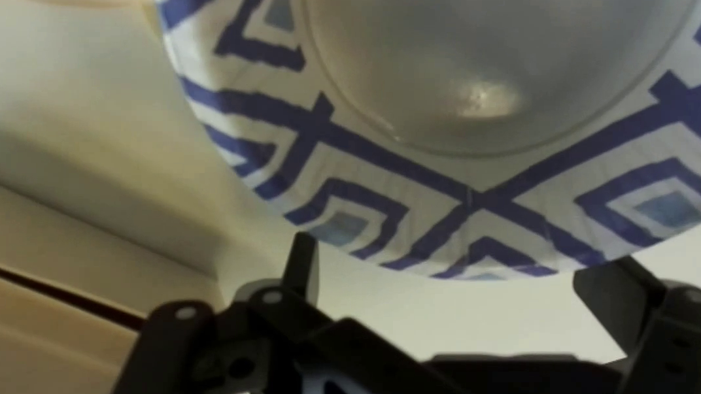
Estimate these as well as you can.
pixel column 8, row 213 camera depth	14.7 cm
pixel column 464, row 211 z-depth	14.1 cm
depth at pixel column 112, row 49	13.1 cm
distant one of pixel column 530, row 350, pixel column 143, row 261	Pixel column 530, row 350
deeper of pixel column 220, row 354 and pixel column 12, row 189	Pixel column 12, row 189
